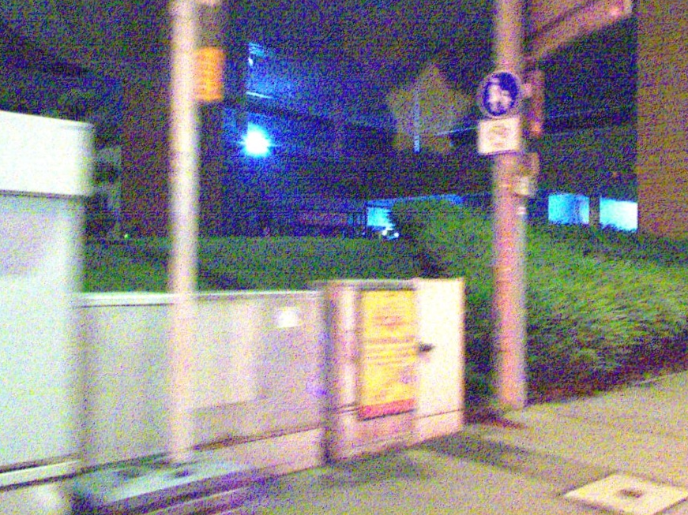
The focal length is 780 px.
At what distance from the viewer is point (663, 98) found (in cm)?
2532

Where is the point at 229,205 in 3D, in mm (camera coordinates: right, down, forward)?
(-7139, -3077, 47934)

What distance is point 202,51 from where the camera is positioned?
13.1 feet

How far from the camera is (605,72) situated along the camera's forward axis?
4350 cm

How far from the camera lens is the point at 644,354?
10.4 meters

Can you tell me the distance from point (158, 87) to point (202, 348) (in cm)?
4266

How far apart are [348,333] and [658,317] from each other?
563 centimetres

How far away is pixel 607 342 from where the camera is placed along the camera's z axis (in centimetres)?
852

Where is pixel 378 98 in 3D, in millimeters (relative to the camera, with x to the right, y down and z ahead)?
(2086, -9640, 49760)

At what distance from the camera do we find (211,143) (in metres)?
44.7

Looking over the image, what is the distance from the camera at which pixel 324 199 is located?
4974 cm

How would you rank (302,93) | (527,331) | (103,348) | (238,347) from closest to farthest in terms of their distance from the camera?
(103,348), (238,347), (527,331), (302,93)

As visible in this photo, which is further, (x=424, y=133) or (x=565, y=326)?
(x=424, y=133)

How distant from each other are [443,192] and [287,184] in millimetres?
31314

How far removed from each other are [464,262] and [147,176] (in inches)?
1489

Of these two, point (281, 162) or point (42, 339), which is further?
point (281, 162)

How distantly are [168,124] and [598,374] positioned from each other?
38.2m

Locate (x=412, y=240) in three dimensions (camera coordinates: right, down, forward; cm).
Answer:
(128, -32, 1513)

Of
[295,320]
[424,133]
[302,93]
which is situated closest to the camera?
[295,320]

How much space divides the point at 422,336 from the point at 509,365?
1.70 meters

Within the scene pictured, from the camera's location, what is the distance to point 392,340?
565 centimetres

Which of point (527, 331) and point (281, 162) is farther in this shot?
point (281, 162)

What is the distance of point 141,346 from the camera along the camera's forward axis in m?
4.11
